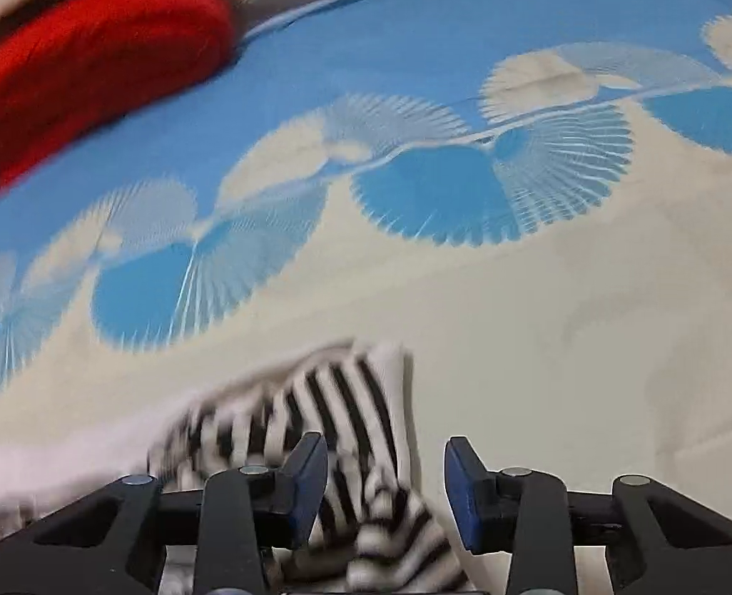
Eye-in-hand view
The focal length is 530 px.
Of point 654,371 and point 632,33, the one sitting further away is point 632,33.
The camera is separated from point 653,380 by 278 millimetres.
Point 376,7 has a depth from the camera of 864 millimetres.
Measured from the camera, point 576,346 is 312 millimetres away.
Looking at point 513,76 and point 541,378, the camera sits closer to point 541,378.
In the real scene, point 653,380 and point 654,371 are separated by 6 millimetres, point to point.
